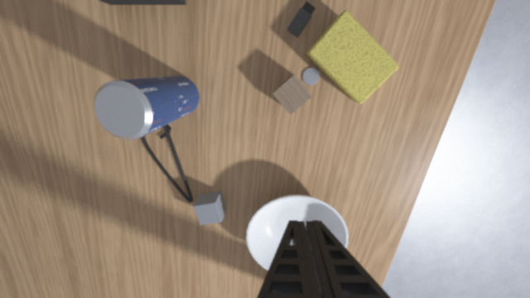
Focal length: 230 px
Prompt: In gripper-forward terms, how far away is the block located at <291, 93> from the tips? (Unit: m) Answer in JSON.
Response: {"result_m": 0.218}

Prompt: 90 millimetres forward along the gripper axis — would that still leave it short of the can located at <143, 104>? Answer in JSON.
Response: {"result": true}

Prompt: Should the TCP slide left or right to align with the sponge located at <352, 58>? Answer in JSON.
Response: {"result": "right"}

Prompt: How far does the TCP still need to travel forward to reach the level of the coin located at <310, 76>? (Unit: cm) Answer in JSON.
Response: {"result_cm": 24.9}

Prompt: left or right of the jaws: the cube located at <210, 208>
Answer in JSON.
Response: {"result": "left"}

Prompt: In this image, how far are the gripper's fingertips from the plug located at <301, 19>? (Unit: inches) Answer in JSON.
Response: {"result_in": 10.5}

